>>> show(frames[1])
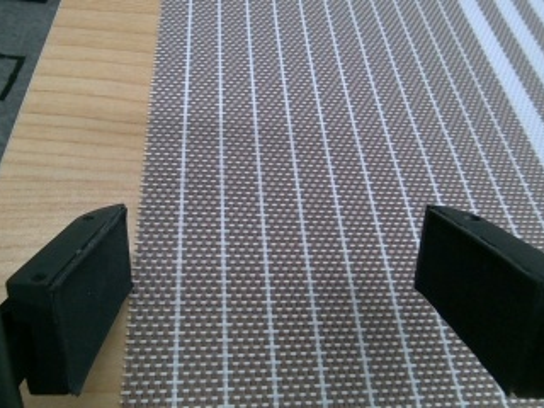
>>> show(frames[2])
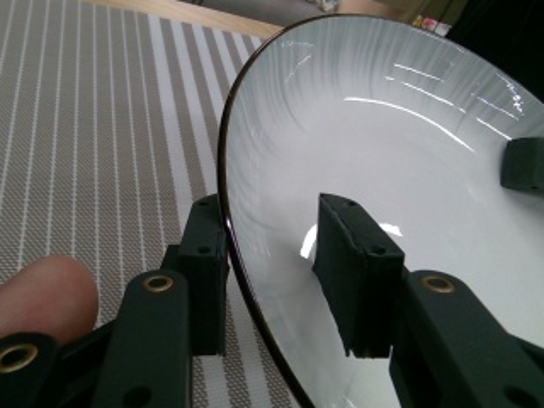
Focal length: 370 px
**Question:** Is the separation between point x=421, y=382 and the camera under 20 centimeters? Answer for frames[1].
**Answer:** Yes.

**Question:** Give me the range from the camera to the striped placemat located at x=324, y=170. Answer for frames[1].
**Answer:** 13.2 centimeters.

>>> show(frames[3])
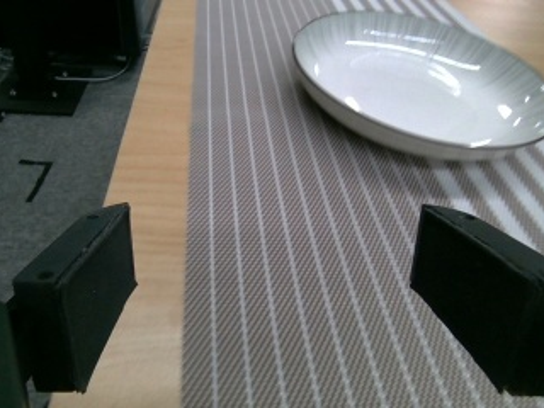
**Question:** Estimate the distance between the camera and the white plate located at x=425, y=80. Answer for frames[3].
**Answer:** 31.5 centimeters.

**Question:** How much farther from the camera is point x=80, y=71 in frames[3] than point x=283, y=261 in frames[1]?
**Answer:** 125.5 centimeters.

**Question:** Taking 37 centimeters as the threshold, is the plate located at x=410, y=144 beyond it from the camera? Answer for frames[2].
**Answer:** No.

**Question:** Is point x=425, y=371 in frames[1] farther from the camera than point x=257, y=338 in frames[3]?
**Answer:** No.

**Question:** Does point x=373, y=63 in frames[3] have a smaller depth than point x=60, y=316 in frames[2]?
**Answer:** No.

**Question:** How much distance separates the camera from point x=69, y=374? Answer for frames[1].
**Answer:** 6.1 centimeters.

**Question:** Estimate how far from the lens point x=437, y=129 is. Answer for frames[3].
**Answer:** 26.7 centimeters.

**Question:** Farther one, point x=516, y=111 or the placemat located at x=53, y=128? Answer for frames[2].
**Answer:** The placemat located at x=53, y=128.

